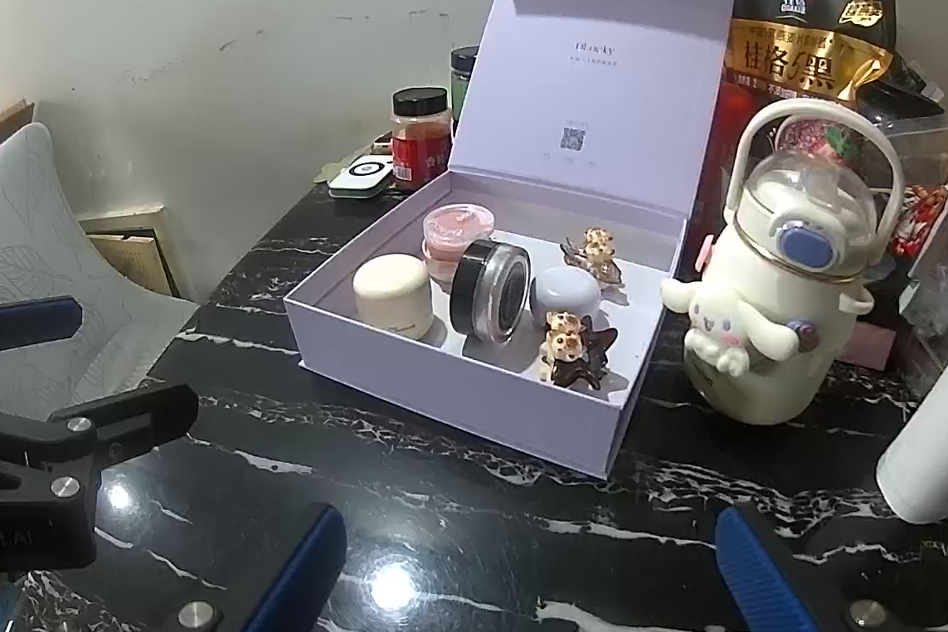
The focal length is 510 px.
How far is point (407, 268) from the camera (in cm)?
33.3
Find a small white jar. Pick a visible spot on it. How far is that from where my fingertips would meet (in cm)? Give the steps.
Where the fingertips would meet: at (533, 505), depth ≈ 12.9 cm
Small white jar: at (393, 294), depth ≈ 31.9 cm
Ahead = object depth - fingertip depth = 31.9 - 12.9 = 19.0 cm
Right of the fingertips ≈ -8.9 cm
Down from the fingertips ≈ -8.2 cm
Total distance = √(ahead² + right² + down²) = √(19.0² + (-8.9)² + (-8.2)²) = 22.5 cm
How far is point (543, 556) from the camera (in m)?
0.248
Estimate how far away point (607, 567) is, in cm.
24.4
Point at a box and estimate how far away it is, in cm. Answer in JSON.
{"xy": [605, 36], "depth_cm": 37.9}
